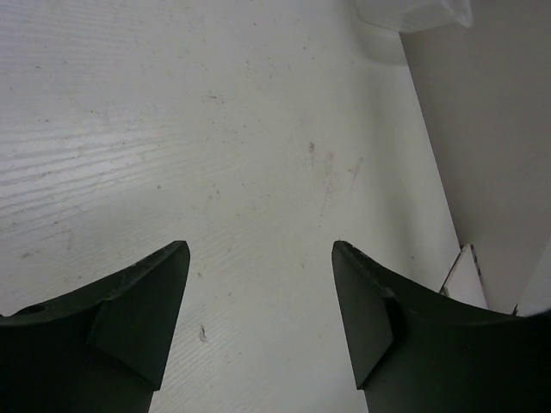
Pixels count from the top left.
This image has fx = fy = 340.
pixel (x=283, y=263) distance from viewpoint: 27.1 centimetres
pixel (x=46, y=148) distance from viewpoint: 16.1 centimetres
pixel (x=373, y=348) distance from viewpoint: 9.1 centimetres
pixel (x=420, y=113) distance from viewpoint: 59.5 centimetres
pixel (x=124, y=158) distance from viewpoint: 18.8 centimetres
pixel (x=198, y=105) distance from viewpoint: 23.3 centimetres
